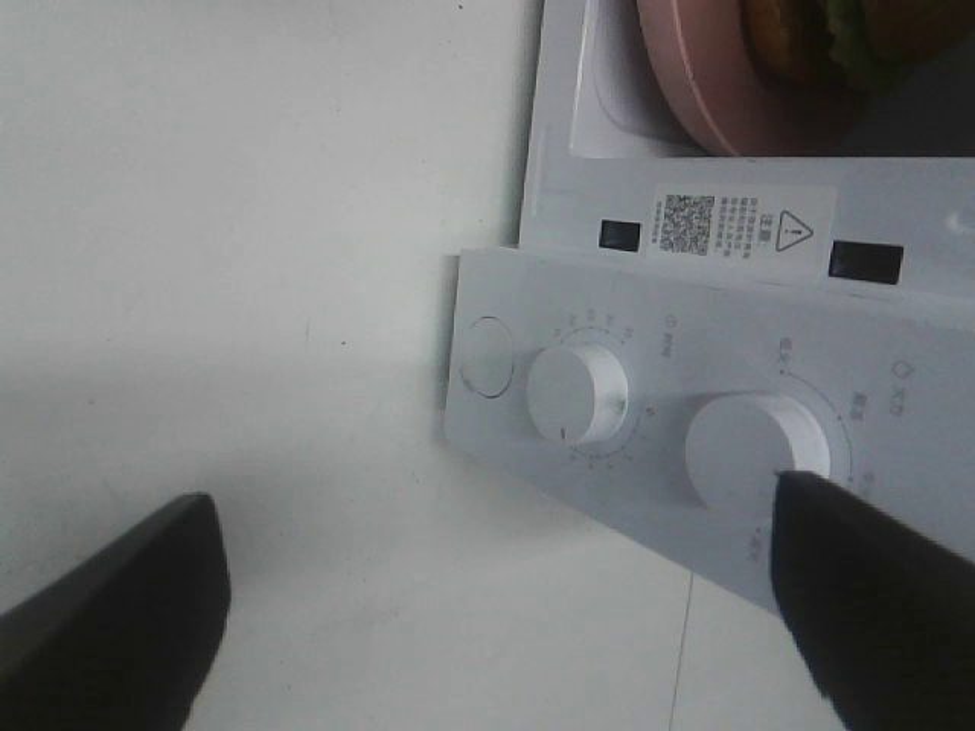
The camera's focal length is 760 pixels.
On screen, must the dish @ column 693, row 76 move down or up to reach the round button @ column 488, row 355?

Down.

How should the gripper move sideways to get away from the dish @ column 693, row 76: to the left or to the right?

Left.

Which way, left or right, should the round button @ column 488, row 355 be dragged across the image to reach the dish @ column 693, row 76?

Right.

